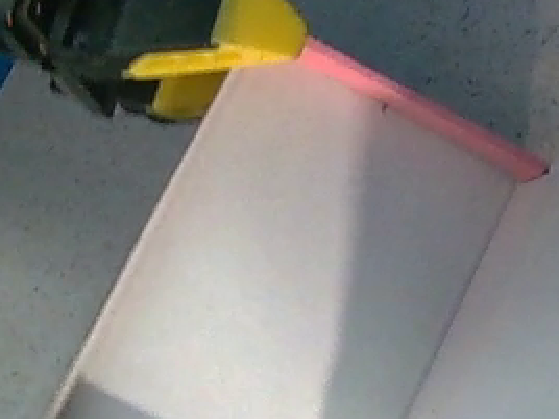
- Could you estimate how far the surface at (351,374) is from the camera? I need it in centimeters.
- 31.6 centimeters
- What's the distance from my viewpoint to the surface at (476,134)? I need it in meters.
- 0.324 meters
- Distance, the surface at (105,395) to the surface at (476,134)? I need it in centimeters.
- 17.3 centimeters
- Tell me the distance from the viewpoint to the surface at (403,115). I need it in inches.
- 12.9 inches
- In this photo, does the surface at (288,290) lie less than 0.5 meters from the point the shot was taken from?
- yep
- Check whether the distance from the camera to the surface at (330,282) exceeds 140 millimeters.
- yep
